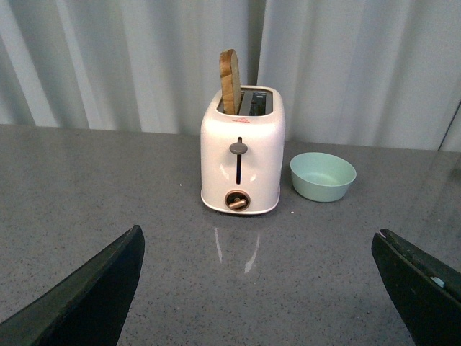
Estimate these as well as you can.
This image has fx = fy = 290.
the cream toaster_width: 11.9 cm
